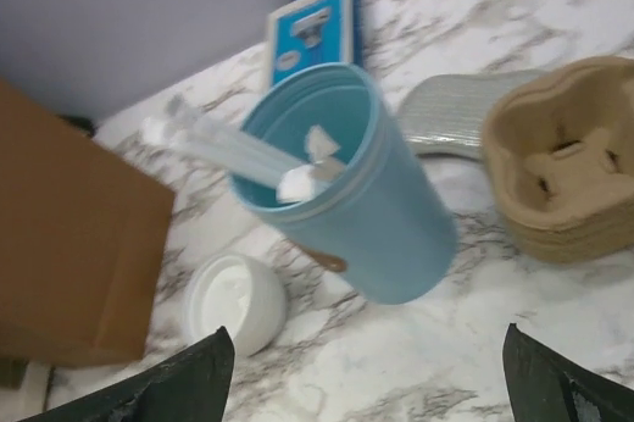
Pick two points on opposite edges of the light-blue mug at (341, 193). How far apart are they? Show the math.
Actual span: about 9.5 cm
Endpoints: (280, 230), (412, 153)
Span in pixels = sqrt((412 - 280)^2 + (230 - 153)^2) = 153 px
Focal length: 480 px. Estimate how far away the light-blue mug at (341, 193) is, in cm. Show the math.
Distance = focal length * actual span / span in pixels = 480 * 9.5 / 153 = 29.8 cm
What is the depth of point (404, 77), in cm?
48.9
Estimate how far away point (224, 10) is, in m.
0.594
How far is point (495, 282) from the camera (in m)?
0.365
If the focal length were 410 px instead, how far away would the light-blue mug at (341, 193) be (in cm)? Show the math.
Distance = focal length * actual span / span in pixels = 410 * 9.5 / 153 = 25.5 cm
